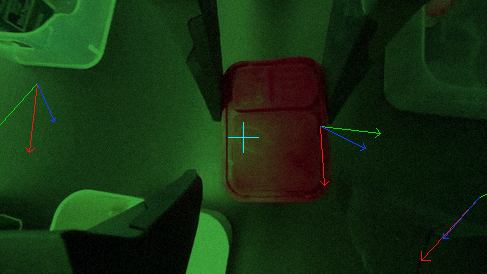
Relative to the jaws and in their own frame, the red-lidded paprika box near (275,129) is 0.3 centimetres to the right, 2.2 centimetres up and 0.9 centimetres forward.
